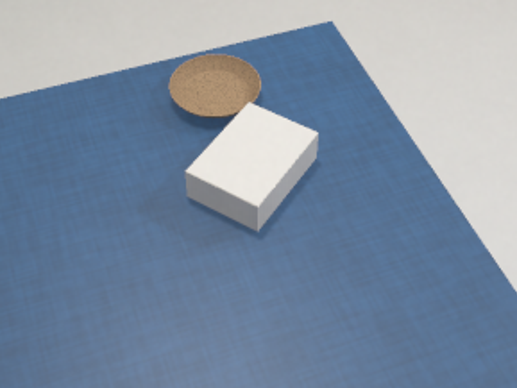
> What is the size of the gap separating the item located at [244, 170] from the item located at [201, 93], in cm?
1.0cm
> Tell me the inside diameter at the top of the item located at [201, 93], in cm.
8.9cm
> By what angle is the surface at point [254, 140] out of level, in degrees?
0°
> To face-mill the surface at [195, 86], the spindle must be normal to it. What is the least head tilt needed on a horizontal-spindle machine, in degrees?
88°
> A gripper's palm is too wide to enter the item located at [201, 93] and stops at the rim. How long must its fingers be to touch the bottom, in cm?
1.2cm
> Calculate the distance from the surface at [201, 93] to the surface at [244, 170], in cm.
14.2cm
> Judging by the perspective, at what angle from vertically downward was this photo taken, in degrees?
40°
